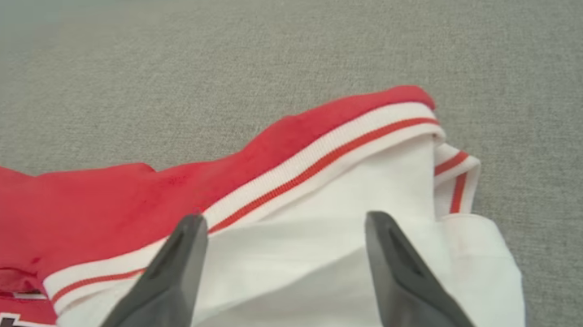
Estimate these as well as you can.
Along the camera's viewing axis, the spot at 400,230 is 96 mm out.
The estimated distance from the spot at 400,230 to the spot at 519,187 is 97 mm.
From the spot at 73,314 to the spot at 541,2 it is 319 mm.
